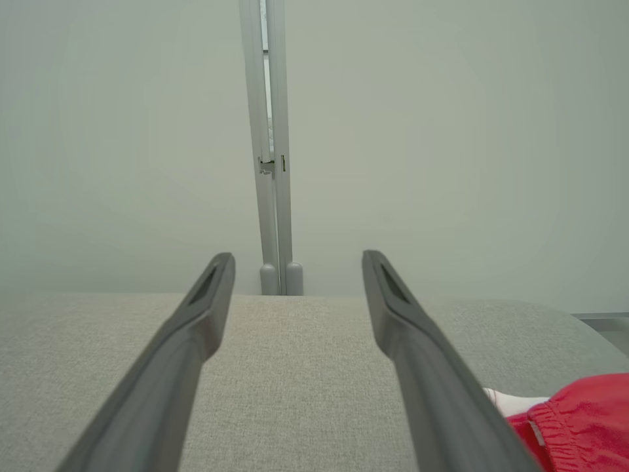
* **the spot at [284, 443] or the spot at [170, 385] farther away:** the spot at [284, 443]
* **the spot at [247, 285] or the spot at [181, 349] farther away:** the spot at [247, 285]
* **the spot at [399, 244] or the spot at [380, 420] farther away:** the spot at [399, 244]
